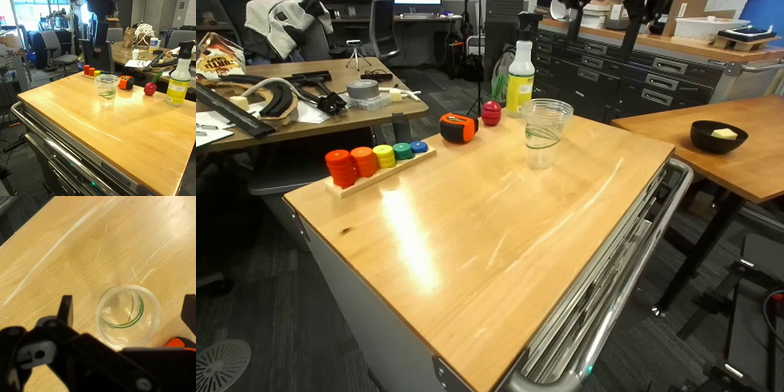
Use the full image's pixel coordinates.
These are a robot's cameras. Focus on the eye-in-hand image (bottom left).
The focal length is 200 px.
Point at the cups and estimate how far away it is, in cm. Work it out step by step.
Position in the image: (124, 318)
Opposite edges: (95, 322), (159, 310)
Size in the image = √((159 - 95)² + (322 - 310)²) = 65 px
Real size ≈ 12.8 cm
Depth = focal length × real size / size in the image = 200 × 12.8 / 65 = 39.4 cm
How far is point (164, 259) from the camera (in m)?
0.37
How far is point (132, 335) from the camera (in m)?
0.39
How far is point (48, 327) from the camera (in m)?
0.11
